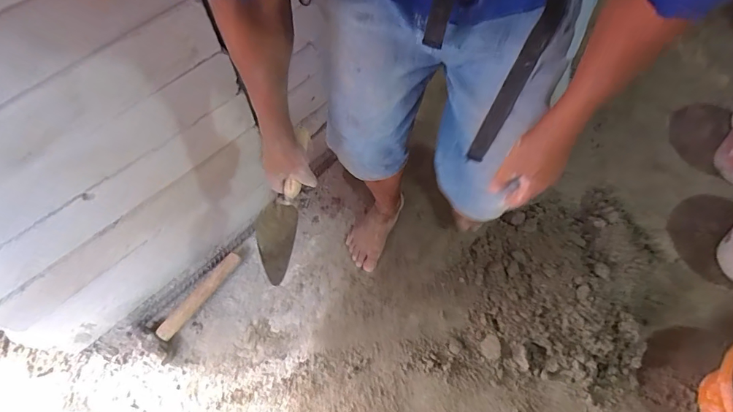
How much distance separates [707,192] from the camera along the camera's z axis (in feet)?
3.831

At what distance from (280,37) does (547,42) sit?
323 millimetres

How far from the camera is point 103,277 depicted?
86.4 cm

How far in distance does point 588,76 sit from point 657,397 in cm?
85.7

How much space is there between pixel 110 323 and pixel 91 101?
0.576 meters

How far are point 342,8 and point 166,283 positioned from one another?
0.801 metres

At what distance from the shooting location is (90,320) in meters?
0.909

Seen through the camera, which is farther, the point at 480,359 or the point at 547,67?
the point at 480,359

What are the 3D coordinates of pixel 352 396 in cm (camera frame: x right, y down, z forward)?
(-3.1, 41.9, 92.1)

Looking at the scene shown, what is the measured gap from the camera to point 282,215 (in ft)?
2.543

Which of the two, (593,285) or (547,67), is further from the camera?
(593,285)

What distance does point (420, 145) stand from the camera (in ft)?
3.782

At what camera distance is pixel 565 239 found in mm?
1049

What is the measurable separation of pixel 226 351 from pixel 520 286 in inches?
27.93

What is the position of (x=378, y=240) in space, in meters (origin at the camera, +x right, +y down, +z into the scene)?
(0.031, 0.089, 1.068)

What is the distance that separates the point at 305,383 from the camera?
0.939m

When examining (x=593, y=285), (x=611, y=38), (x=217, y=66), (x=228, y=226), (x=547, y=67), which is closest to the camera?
(x=611, y=38)

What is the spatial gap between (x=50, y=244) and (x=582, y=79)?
844mm

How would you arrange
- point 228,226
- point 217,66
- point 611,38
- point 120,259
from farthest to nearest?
1. point 228,226
2. point 120,259
3. point 217,66
4. point 611,38

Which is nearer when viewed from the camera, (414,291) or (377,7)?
(377,7)

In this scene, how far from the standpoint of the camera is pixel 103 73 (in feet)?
1.946

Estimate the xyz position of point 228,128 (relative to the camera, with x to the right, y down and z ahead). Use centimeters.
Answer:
(-28.1, -15.8, 84.8)

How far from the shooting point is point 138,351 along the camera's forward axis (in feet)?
3.157
